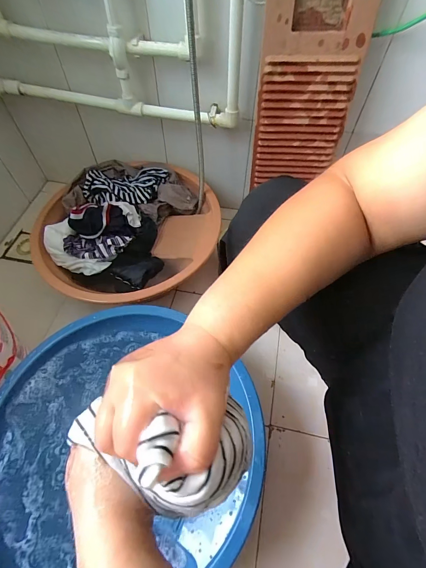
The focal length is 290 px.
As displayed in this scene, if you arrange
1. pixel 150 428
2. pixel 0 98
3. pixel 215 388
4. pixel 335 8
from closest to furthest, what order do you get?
1. pixel 150 428
2. pixel 215 388
3. pixel 335 8
4. pixel 0 98

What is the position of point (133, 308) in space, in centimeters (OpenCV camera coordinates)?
(-17.1, 5.3, 63.1)

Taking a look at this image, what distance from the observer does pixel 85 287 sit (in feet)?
2.293

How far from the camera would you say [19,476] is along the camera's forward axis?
0.507 metres

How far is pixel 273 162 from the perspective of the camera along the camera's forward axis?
72.2 cm

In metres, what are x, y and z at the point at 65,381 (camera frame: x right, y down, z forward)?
(-0.297, 0.195, 0.589)

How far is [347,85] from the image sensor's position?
588 millimetres

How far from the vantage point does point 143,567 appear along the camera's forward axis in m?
0.171

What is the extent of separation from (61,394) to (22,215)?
2.460ft

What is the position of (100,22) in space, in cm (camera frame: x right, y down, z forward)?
(-24.6, -57.3, 64.4)

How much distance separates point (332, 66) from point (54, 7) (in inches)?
23.75

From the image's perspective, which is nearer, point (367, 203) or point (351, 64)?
point (367, 203)

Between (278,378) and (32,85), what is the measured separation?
0.985 meters

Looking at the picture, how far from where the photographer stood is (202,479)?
0.556 ft

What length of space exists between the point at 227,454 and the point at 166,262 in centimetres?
60.9

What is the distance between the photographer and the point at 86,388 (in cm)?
58.5

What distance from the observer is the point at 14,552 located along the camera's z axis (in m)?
0.445

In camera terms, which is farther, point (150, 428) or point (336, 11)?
point (336, 11)

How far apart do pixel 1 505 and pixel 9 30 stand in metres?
0.982

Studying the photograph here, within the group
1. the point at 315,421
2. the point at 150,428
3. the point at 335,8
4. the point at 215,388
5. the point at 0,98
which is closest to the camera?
the point at 150,428

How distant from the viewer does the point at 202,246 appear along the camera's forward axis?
75.5cm

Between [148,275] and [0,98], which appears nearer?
[148,275]

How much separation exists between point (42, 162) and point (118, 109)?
0.438m
